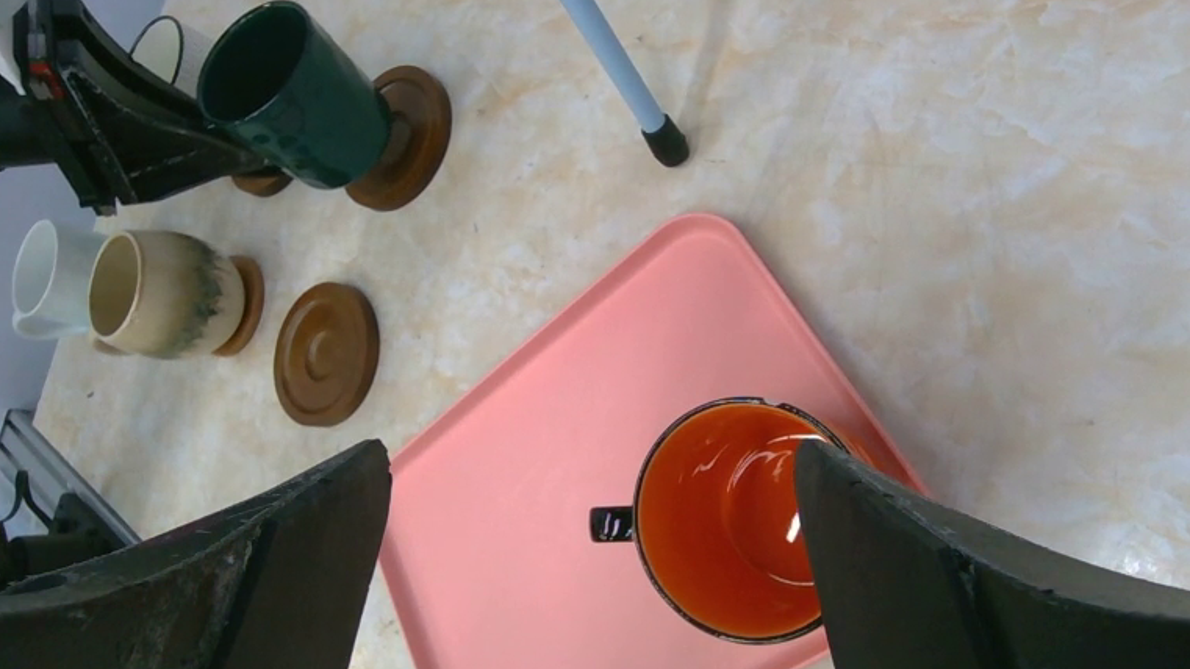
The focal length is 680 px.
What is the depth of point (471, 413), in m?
0.431
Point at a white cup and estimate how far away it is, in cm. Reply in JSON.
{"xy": [58, 252], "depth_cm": 56.5}
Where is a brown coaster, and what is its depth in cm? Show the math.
Location: (399, 178)
Edges: (385, 209), (422, 70)
Apparent span = √((422 − 385)² + (209 − 70)²) = 144 px
Physical span ≈ 10.4 cm
Distance from the camera = focal length × physical span / apparent span = 680 × 10.4 / 144 = 49.1 cm
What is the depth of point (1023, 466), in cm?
27.6
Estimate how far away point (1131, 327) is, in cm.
26.4
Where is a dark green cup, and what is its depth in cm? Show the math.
Location: (288, 93)
Edges: (252, 146), (345, 53)
Apparent span = √((345 − 252)² + (146 − 53)²) = 132 px
Physical span ≈ 8.1 cm
Distance from the camera = focal length × physical span / apparent span = 680 × 8.1 / 132 = 41.7 cm
